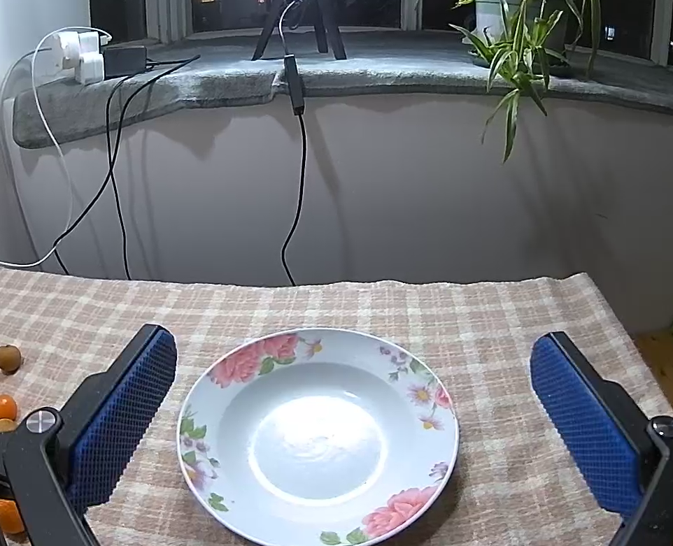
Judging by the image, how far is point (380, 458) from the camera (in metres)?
0.265

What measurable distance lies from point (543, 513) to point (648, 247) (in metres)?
0.546

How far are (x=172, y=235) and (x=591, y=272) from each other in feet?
2.092

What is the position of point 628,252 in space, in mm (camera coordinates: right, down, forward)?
(464, -16, 575)

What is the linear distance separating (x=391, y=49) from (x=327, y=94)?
9.69 inches

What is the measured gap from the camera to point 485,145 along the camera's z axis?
0.493 metres

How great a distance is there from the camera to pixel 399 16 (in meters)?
1.053

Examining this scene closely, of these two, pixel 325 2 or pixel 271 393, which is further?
pixel 325 2

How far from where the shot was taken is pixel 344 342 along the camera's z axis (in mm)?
327

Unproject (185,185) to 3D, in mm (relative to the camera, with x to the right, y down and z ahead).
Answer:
(-201, -112, 540)

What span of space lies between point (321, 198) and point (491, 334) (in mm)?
281

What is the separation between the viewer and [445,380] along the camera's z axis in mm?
329

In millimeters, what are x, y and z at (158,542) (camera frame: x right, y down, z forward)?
(-108, 169, 211)

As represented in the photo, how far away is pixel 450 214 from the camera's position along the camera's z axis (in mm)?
550

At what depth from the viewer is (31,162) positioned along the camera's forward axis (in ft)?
1.727

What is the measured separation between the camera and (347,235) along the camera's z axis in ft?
1.880

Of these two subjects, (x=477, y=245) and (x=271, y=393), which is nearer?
(x=271, y=393)

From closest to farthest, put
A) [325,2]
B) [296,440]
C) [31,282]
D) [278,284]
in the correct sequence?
1. [296,440]
2. [31,282]
3. [325,2]
4. [278,284]

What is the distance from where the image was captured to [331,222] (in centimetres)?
56.3

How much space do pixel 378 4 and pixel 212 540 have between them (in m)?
1.245

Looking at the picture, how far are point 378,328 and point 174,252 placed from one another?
0.357 meters

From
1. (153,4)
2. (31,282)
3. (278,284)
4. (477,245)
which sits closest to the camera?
(31,282)

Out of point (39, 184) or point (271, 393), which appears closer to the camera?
point (271, 393)
